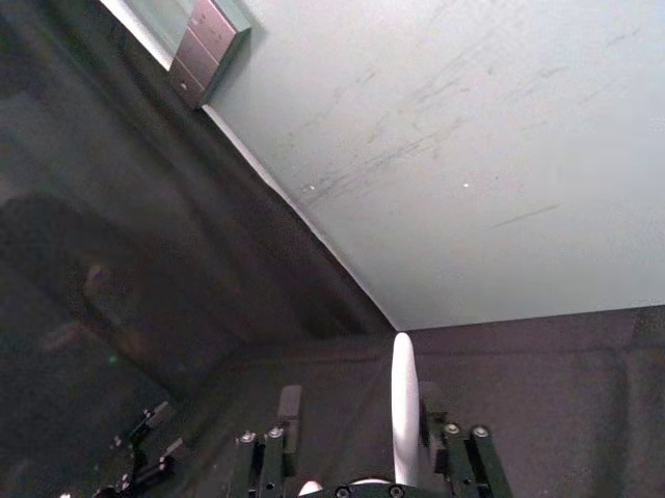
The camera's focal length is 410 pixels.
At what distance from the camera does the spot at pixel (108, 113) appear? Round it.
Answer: 0.88 m
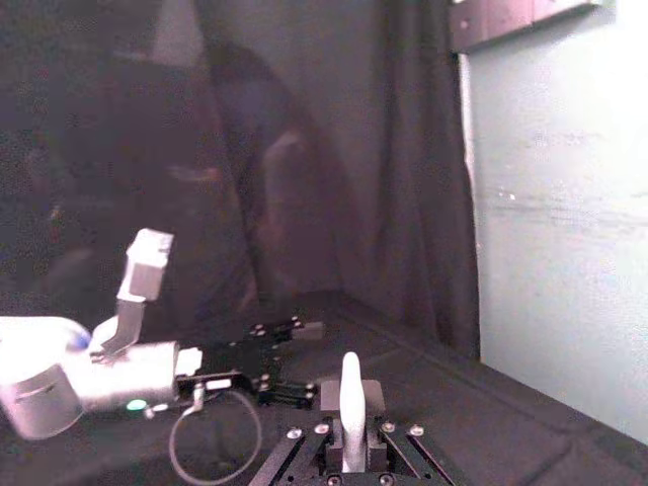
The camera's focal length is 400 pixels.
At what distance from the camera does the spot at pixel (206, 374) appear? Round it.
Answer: 0.38 m
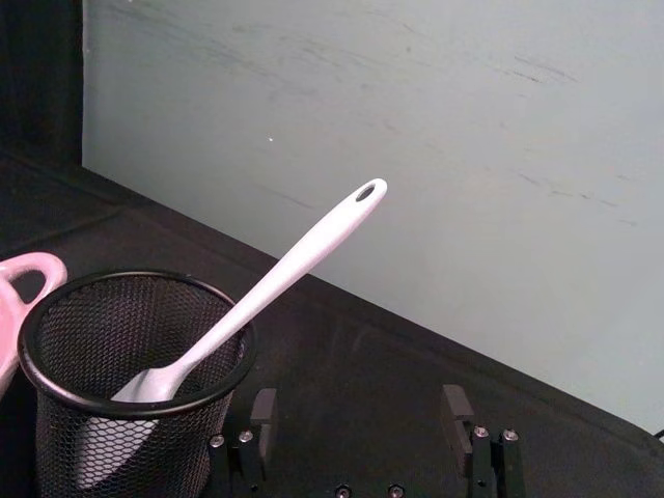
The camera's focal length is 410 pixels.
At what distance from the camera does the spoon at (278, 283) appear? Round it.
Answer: 0.18 m
